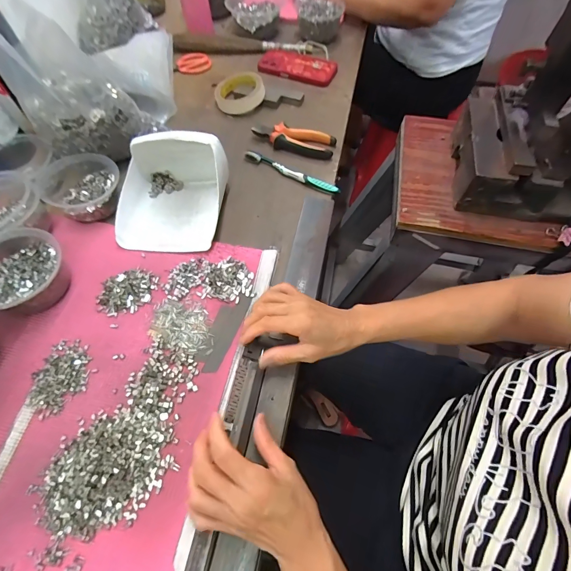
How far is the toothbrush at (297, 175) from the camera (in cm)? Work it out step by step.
Edge pixels: (245, 154), (339, 193)
True span parallel to the image plane ≈ 17.4 cm
Span in pixels = √((339 − 245)² + (193 − 154)²) = 102 px
Focal length ≈ 320 px
Distance = focal length × true span ÷ span in pixels = 320 × 17.4 ÷ 102 = 54.6 cm
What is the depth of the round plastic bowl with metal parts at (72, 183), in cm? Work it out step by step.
Edge pixels: (35, 182), (118, 182)
True span parallel to the image plane ≈ 12.9 cm
Span in pixels = 118 − 35 = 83 px
Distance = focal length × true span ÷ span in pixels = 320 × 12.9 ÷ 83 = 49.7 cm
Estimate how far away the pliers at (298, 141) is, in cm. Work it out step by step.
Edge pixels: (251, 127), (335, 146)
True span parallel to the image plane ≈ 15.7 cm
Span in pixels = √((335 − 251)² + (146 − 127)²) = 86 px
Distance = focal length × true span ÷ span in pixels = 320 × 15.7 ÷ 86 = 58.4 cm
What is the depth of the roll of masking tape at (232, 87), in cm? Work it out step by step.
Edge pixels: (214, 93), (265, 93)
True span parallel to the image plane ≈ 10.3 cm
Span in pixels = 265 − 214 = 51 px
Distance = focal length × true span ÷ span in pixels = 320 × 10.3 ÷ 51 = 64.6 cm
